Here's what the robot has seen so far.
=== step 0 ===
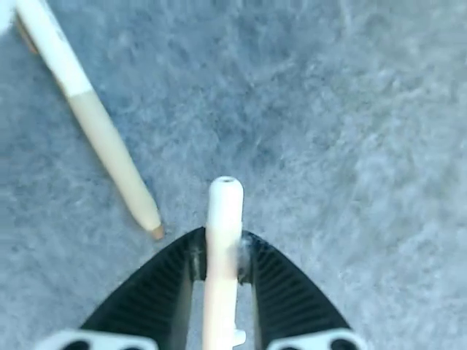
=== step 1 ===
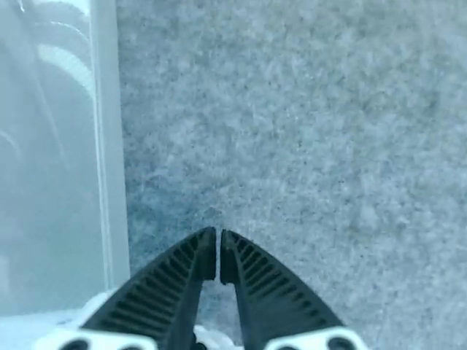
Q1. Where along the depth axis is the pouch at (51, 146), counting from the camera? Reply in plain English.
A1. Estimated at 13.1 cm.

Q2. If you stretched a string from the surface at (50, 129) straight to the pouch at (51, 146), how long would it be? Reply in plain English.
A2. 0.7 cm or so.

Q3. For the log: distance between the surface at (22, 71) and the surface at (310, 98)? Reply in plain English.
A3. ~12.0 cm

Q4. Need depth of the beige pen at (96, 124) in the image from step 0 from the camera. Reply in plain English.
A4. About 13.0 cm from the camera.

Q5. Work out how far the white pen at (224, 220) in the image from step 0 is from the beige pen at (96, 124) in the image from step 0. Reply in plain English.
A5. About 6.4 cm, straight-line.

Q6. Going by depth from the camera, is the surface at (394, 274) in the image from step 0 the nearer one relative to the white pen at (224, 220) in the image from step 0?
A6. Nope

